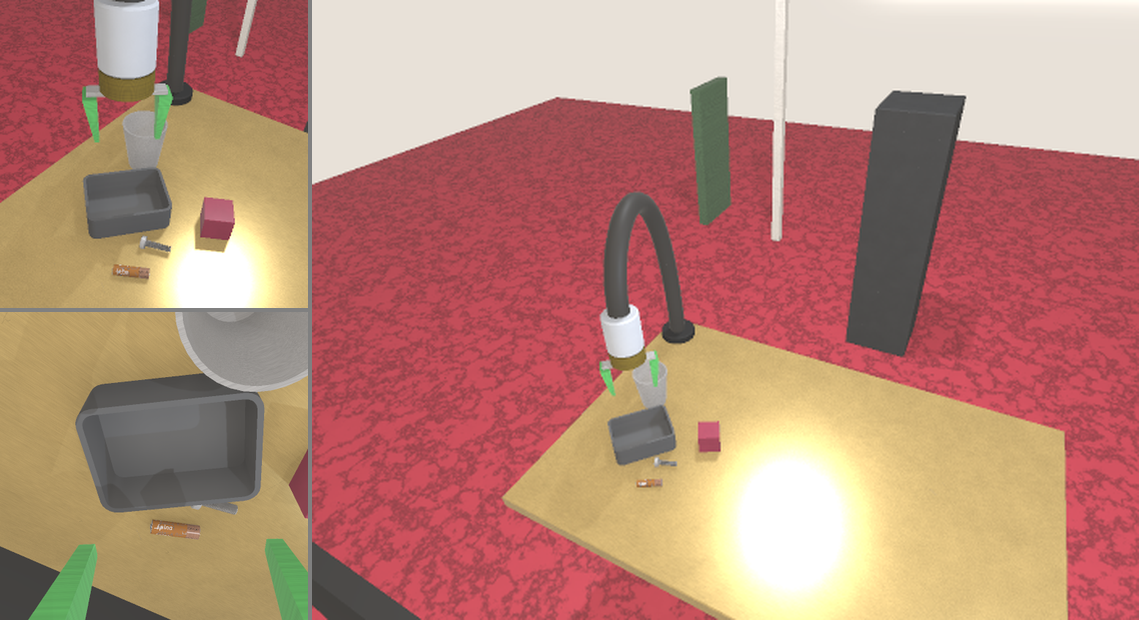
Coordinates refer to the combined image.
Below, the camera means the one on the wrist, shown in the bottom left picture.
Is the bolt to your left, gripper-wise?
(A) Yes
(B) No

B

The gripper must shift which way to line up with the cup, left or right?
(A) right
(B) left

A

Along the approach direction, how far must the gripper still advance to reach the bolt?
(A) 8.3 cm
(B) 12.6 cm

B

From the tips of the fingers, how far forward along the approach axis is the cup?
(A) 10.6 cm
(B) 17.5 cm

A

